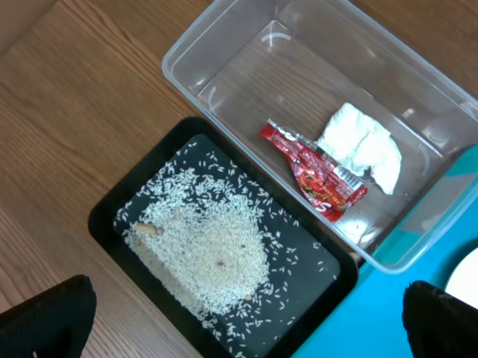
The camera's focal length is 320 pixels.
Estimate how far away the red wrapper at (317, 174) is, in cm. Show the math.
Actual span ≈ 13.2 cm
Opposite edges: (265, 127), (351, 205)
Span in the image = sqrt((351 - 265)^2 + (205 - 127)^2) = 116 px
Distance = focal length * actual span / span in the image = 320 * 13.2 / 116 = 36.4 cm
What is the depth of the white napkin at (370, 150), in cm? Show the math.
Actual span ≈ 9.8 cm
Opposite edges: (329, 123), (399, 169)
Span in the image = sqrt((399 - 329)^2 + (169 - 123)^2) = 84 px
Distance = focal length * actual span / span in the image = 320 * 9.8 / 84 = 37.3 cm
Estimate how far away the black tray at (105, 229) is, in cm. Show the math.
Actual span ≈ 28.5 cm
Opposite edges: (137, 165), (307, 335)
Span in the image = sqrt((307 - 137)^2 + (335 - 165)^2) = 240 px
Distance = focal length * actual span / span in the image = 320 * 28.5 / 240 = 38.0 cm
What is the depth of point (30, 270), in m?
0.41
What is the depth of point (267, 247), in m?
0.39
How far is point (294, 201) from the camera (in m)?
0.39
